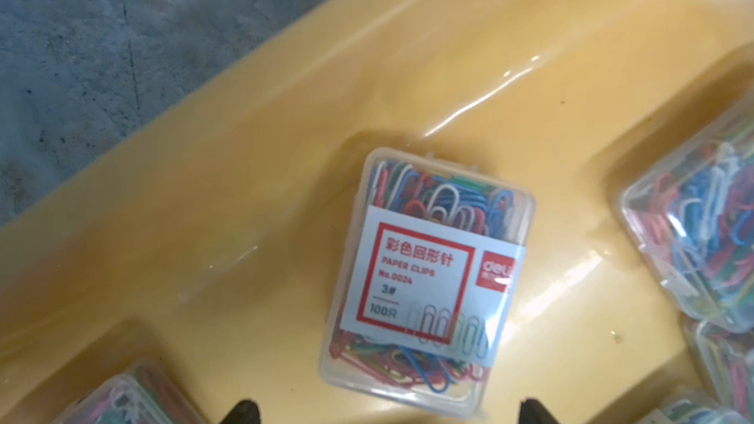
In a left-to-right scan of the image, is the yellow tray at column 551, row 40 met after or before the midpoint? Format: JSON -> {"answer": "after"}
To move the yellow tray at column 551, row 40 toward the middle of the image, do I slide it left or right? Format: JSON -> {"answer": "left"}
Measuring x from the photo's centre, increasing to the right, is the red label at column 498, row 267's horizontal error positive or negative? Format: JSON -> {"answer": "positive"}
